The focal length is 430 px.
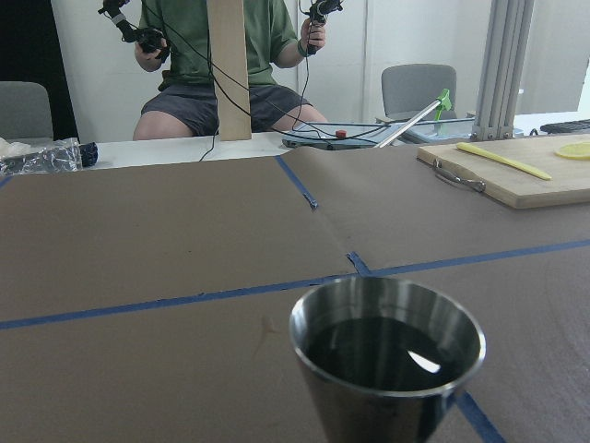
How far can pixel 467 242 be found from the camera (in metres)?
0.41

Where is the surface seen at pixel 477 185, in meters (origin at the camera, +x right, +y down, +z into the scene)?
(0.226, -0.047, 0.531)

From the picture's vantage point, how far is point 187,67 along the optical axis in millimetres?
1602

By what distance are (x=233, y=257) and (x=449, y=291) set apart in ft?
0.61

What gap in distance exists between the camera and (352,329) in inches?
5.18

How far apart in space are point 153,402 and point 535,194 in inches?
17.33

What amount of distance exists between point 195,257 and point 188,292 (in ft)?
0.18

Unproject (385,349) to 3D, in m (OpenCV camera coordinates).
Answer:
(0.028, 0.038, 0.131)

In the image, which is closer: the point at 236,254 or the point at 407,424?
the point at 407,424

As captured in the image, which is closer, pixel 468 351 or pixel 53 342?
pixel 468 351

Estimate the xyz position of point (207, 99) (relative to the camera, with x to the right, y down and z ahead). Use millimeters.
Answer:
(-311, -443, 1525)

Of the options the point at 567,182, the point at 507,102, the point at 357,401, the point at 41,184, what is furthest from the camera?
the point at 507,102

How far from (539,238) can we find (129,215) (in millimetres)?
429

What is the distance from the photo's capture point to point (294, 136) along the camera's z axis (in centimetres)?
116.0

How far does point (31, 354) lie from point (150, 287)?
0.309 ft

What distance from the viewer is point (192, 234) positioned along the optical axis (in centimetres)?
43.4

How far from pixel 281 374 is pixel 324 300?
144mm

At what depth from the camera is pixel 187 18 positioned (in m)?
1.55

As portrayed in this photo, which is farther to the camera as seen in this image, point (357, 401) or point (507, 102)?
point (507, 102)

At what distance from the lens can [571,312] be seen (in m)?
0.30

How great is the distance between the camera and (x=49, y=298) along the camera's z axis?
33.3 cm

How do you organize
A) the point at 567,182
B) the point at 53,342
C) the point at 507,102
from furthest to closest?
the point at 507,102 > the point at 567,182 > the point at 53,342

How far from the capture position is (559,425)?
21.6cm
